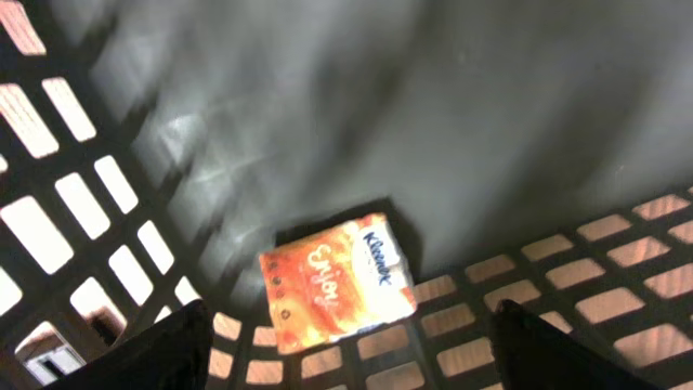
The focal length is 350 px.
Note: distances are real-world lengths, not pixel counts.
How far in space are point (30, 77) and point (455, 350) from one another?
21.1 cm

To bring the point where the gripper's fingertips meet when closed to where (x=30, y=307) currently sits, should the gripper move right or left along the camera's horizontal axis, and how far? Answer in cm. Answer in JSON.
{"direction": "left", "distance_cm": 10.0}

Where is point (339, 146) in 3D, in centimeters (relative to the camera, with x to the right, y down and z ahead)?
(-0.5, -2.6, 18.9)

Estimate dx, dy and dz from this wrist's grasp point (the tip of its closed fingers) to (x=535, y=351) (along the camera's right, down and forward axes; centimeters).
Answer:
(3.7, -0.3, -2.7)

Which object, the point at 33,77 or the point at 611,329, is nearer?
the point at 33,77

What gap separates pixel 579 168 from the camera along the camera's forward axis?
8.21 inches

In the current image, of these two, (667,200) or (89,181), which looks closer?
(89,181)

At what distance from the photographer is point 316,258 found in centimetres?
19.1

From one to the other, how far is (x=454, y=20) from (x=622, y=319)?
160mm

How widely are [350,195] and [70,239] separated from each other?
126 millimetres

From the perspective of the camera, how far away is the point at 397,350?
0.17 meters

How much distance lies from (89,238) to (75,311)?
0.03m

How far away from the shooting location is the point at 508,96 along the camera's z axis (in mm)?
190

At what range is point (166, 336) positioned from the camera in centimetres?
7.7

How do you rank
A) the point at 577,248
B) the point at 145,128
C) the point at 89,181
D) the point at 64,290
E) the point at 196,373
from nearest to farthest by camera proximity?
1. the point at 196,373
2. the point at 64,290
3. the point at 89,181
4. the point at 145,128
5. the point at 577,248

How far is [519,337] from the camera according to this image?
7.4cm

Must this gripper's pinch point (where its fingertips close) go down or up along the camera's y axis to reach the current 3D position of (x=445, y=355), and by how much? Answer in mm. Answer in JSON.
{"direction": "down", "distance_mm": 42}

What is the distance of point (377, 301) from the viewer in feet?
0.58

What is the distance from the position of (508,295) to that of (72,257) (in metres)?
0.20

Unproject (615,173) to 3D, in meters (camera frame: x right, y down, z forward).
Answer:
(0.162, -0.013, 0.212)

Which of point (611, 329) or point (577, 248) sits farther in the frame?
point (577, 248)

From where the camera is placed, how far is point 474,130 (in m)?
0.19

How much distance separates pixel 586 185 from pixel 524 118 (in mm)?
62

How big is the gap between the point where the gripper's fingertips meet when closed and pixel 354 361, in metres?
0.09

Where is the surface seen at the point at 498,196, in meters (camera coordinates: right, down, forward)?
(0.089, 0.001, 0.209)

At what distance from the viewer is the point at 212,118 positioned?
17.6cm

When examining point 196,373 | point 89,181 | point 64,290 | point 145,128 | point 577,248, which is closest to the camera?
point 196,373
